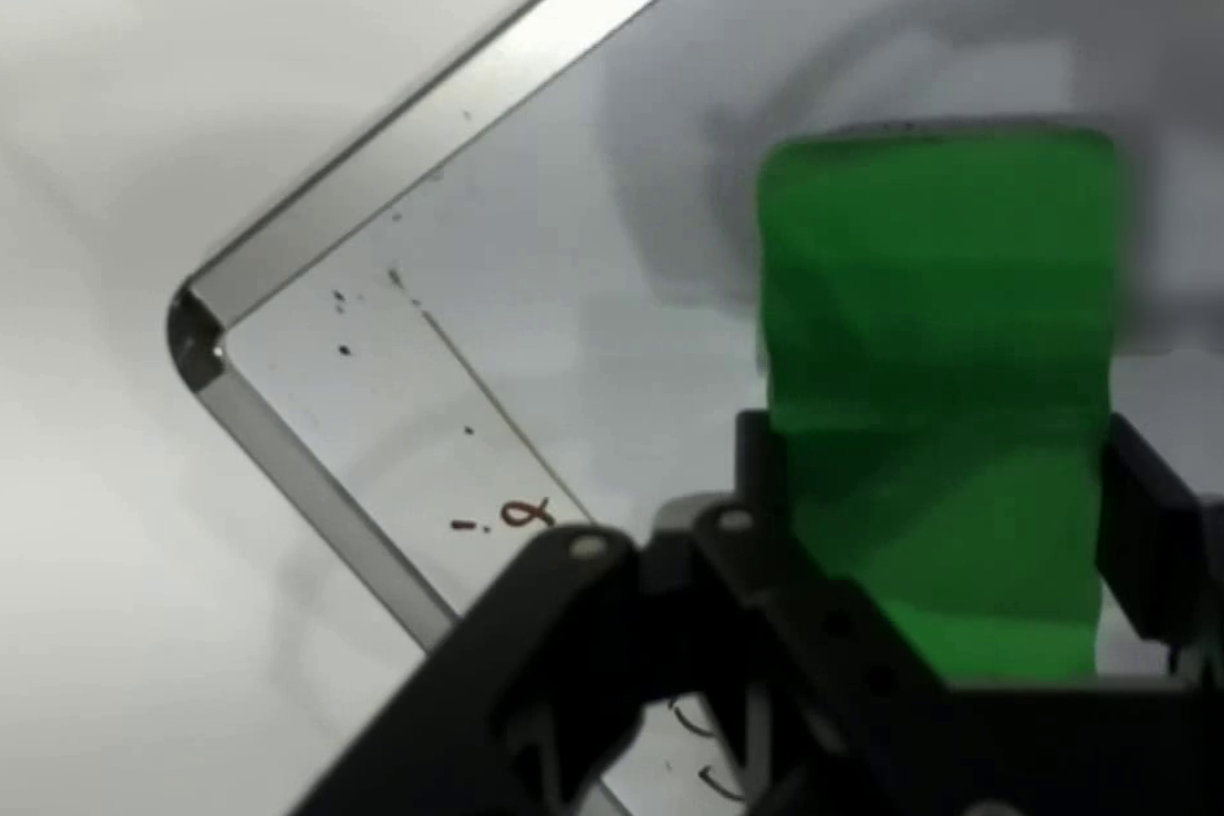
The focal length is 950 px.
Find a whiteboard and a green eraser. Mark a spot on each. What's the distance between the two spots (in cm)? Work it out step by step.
Whiteboard: at (667, 401), depth ~ 21.8 cm
Green eraser: at (940, 286), depth ~ 14.0 cm
Gap across the image ~ 5.1 cm
Depth gap = 21.8 - 14.0 = 7.8 cm
Straight-line distance = sqrt(gap across the image**2 + depth gap**2) = sqrt(5.1**2 + 7.8**2) = 9.3 cm
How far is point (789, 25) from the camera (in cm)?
18.7
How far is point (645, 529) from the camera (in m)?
0.23
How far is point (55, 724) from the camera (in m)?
0.29
